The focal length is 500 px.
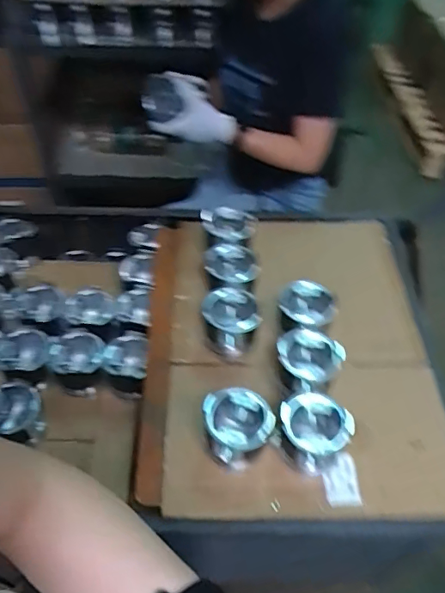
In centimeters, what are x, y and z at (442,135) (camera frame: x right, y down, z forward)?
(111.8, -81.5, 255.1)

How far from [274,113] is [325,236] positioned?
15.36 inches

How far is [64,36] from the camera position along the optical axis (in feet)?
4.75

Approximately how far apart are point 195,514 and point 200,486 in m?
0.04

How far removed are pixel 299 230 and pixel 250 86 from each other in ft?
1.17

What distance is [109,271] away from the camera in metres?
1.26

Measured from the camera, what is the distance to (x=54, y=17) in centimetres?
136.5

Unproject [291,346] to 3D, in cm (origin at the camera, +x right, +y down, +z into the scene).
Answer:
(11.9, 8.7, 85.4)

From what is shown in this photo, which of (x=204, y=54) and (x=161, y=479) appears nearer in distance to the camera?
(x=161, y=479)

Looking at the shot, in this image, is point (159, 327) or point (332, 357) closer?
point (332, 357)

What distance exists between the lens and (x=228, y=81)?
1252 mm

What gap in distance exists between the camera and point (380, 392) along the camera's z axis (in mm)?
857

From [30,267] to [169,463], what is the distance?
0.64 metres

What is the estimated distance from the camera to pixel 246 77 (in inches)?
47.83

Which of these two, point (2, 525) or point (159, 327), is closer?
point (2, 525)

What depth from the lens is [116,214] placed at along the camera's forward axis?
122.0 centimetres

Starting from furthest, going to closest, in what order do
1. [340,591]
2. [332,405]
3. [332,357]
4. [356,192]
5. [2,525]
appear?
[356,192] → [340,591] → [332,357] → [332,405] → [2,525]

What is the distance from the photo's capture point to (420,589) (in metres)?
1.24

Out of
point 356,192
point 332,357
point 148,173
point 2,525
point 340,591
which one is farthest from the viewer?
point 148,173

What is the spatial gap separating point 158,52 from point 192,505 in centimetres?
122.8

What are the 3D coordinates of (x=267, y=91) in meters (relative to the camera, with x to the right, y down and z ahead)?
(0.112, -0.507, 1.263)

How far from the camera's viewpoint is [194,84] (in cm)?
116.4

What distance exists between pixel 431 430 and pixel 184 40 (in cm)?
124.7
